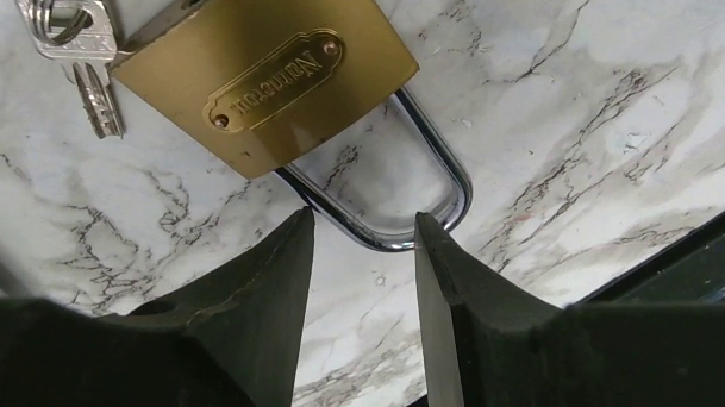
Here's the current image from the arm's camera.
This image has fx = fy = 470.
Operator: The arm sets a ruler down so it separates the silver key at [86, 57] from the padlock. Which side of the ruler is the silver key at [86, 57] on in the image, left or right?
Robot: left
Operator: Exchanging the silver key at [86, 57] with the padlock, does the padlock travel toward the image's left or right side?
Robot: left
